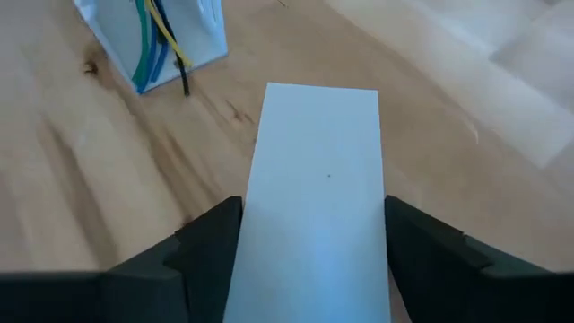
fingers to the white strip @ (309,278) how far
~30 mm
